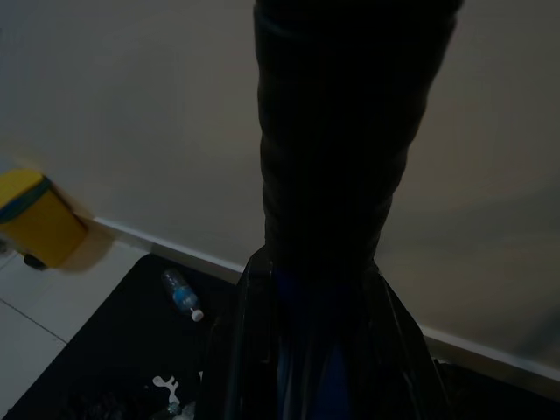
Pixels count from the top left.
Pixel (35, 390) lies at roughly 92.4cm from the camera.
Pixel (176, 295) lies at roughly 96.4cm from the camera.
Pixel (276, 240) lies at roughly 7.3cm from the camera.
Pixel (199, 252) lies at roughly 99.5cm from the camera.
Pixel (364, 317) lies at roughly 7.1cm from the camera.
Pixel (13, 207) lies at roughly 105.2cm from the camera.
